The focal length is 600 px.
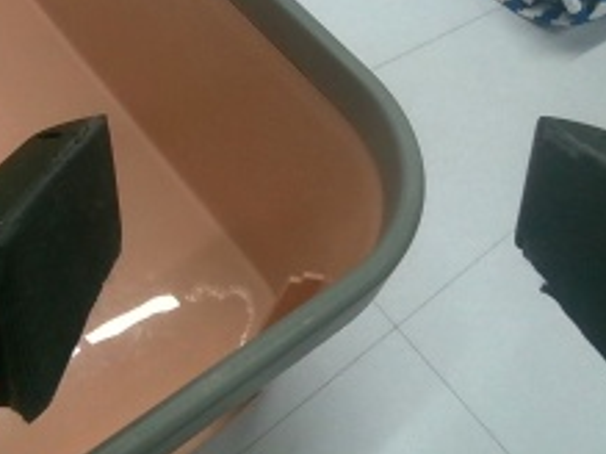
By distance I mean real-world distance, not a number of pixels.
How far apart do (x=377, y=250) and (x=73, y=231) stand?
5.3 cm

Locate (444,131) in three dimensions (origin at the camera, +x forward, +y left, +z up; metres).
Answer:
(0.255, -0.059, 0.040)

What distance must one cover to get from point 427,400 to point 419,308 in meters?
0.031

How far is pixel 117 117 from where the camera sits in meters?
0.219

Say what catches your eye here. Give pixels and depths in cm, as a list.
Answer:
- tub (391, 178): 12.3 cm

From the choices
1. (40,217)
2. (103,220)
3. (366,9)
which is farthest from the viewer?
(366,9)

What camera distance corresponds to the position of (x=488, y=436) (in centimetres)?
19.0

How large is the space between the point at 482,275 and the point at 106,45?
6.24 inches

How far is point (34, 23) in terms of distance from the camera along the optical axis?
0.766ft

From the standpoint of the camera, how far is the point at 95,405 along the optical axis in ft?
0.562

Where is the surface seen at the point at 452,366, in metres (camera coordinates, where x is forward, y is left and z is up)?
(0.200, -0.049, -0.046)

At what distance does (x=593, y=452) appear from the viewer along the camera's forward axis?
19.5 cm

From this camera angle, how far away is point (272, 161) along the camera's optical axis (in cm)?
16.6

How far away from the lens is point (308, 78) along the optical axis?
0.140 meters

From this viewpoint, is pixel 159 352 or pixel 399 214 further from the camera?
pixel 159 352

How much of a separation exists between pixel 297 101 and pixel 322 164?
1.7 centimetres

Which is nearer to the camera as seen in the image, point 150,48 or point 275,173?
point 275,173

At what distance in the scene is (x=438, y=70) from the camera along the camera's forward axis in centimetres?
27.5
